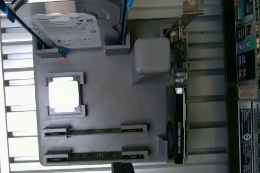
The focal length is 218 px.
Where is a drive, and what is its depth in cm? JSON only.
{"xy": [67, 29], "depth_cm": 23.2}
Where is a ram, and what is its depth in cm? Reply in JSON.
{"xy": [95, 153], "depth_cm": 31.6}
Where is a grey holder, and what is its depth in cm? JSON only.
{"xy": [106, 99], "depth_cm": 31.9}
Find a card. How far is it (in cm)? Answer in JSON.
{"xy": [177, 127], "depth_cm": 24.7}
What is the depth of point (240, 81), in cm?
29.8
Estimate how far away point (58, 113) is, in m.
0.312
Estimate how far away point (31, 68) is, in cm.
32.8
